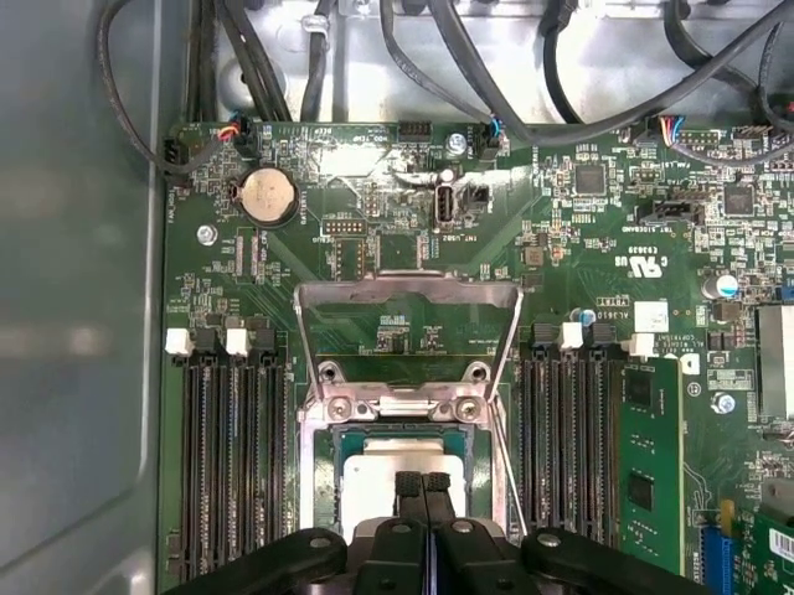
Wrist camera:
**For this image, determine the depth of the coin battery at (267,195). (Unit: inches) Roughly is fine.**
I'd estimate 7 in.

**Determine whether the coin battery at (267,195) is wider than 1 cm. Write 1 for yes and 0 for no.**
1

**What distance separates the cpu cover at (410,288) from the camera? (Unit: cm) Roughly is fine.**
Its depth is about 18 cm.

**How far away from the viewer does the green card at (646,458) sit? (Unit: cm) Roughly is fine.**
Approximately 16 cm.

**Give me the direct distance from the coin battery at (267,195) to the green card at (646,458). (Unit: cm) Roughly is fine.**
Just about 16 cm.

